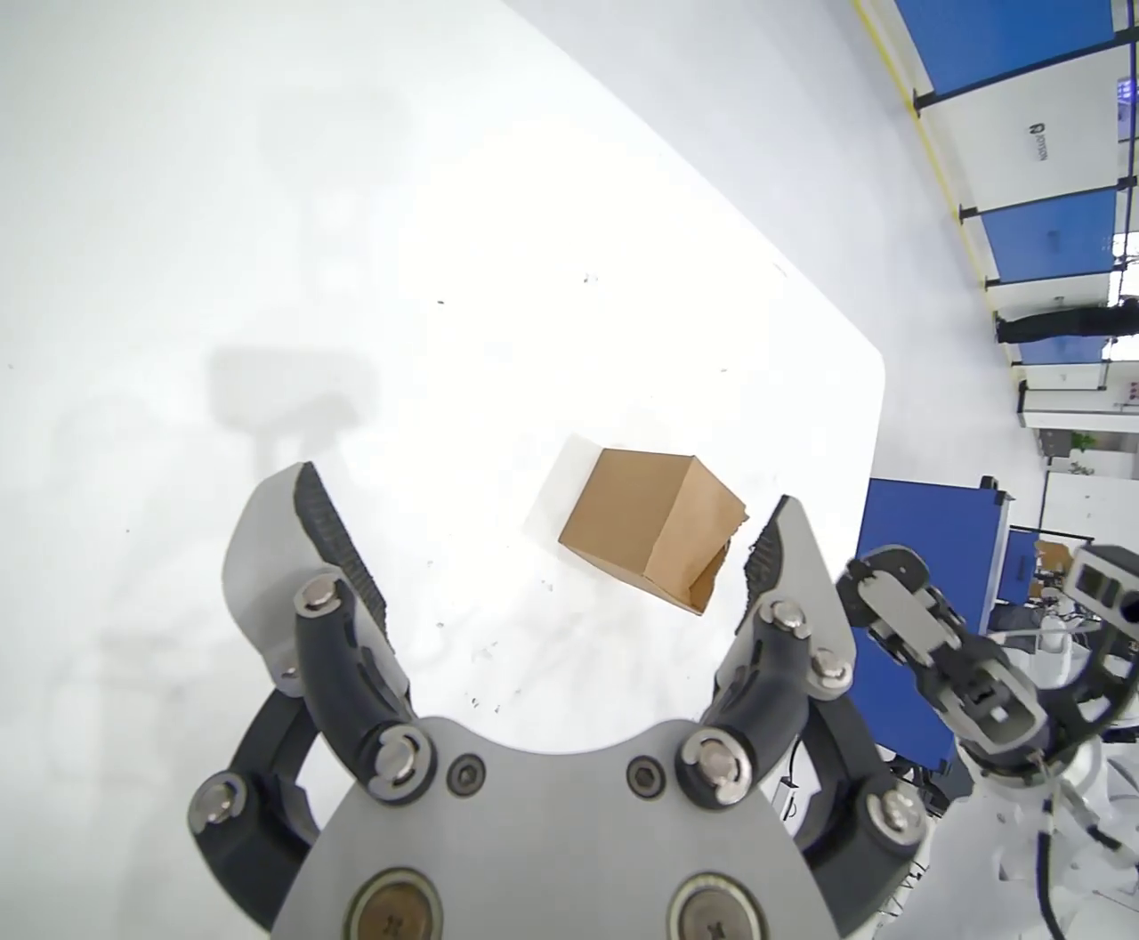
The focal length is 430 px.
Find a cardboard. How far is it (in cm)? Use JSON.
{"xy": [654, 520], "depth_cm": 25.0}
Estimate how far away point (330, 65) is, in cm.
18.5
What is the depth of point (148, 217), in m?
0.154
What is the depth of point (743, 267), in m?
0.402
